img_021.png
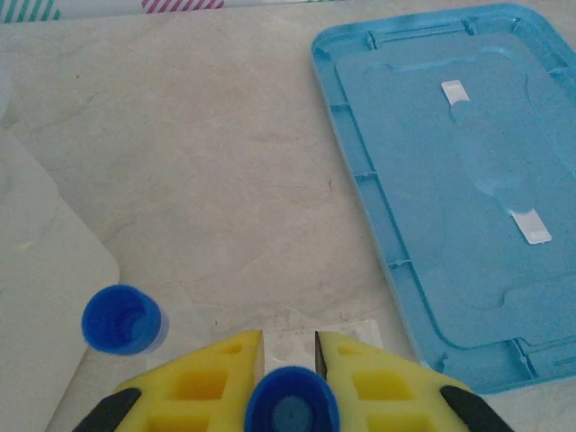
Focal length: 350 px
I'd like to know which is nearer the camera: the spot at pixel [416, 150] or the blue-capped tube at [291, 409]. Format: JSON {"value": "blue-capped tube at [291, 409]"}
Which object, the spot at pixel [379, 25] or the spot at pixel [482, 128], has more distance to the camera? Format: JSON {"value": "spot at pixel [379, 25]"}
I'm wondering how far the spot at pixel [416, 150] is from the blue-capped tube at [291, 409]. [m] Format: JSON {"value_m": 0.273}
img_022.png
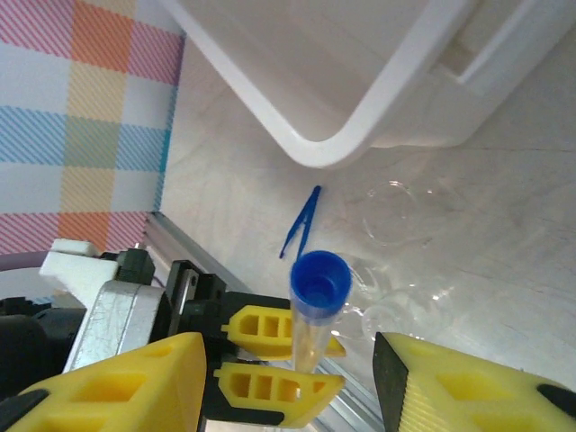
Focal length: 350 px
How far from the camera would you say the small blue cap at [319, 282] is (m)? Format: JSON {"value_m": 0.094}
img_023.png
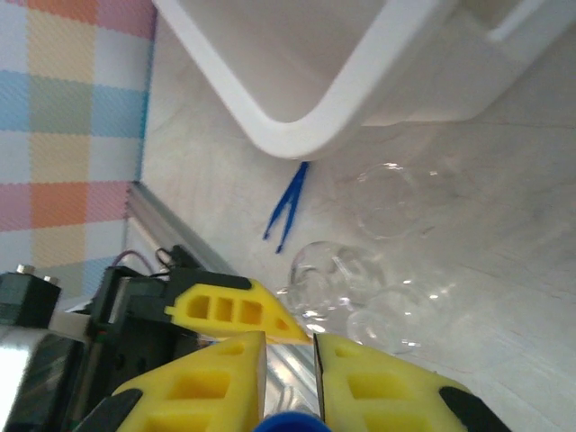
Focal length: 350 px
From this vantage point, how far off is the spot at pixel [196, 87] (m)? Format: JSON {"value_m": 0.484}
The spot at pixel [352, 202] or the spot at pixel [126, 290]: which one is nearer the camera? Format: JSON {"value": "spot at pixel [126, 290]"}
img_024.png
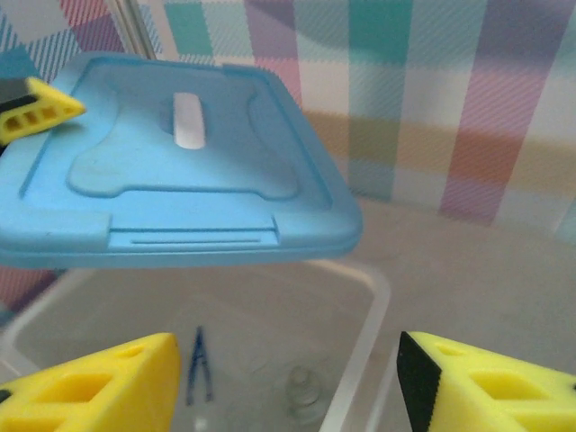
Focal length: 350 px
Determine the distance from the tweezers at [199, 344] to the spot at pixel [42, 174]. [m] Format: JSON {"value_m": 0.347}
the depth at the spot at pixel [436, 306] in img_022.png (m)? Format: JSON {"value_m": 0.304}
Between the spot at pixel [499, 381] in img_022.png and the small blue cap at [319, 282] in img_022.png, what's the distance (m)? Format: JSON {"value_m": 0.044}
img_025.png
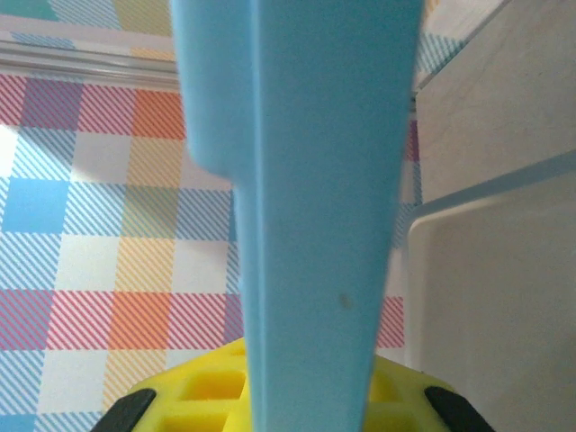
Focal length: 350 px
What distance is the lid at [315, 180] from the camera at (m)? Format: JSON {"value_m": 0.041}
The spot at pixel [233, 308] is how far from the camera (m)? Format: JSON {"value_m": 0.576}
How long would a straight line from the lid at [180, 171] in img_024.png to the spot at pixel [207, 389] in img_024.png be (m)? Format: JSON {"value_m": 0.324}
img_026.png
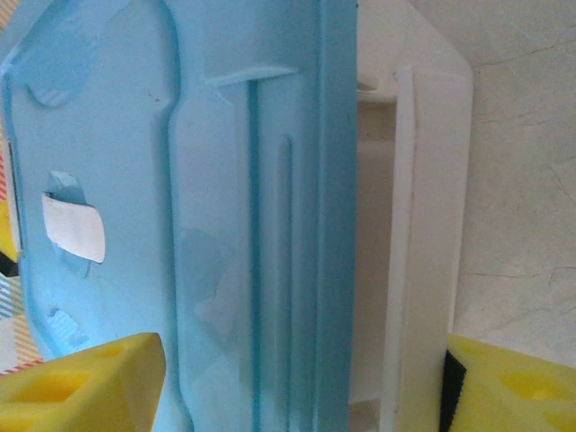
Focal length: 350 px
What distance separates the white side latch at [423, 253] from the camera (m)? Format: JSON {"value_m": 0.073}
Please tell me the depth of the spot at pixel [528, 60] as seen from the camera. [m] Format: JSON {"value_m": 0.182}
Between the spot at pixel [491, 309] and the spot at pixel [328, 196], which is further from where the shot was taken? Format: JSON {"value": "spot at pixel [491, 309]"}
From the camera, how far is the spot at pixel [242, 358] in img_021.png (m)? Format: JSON {"value_m": 0.075}
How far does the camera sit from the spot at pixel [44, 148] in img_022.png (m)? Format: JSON {"value_m": 0.573}
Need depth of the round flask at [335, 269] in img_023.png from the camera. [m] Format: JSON {"value_m": 0.337}
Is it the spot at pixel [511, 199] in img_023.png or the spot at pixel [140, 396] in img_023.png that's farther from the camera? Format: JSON {"value": "spot at pixel [511, 199] in img_023.png"}
